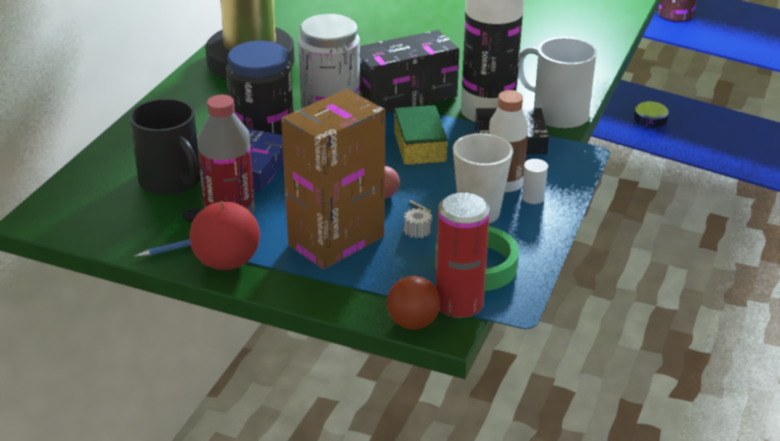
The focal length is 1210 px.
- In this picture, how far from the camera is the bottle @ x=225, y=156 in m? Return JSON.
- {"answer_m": 1.41}
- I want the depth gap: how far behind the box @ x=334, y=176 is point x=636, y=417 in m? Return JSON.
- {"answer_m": 0.94}
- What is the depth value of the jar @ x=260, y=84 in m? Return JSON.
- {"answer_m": 1.55}
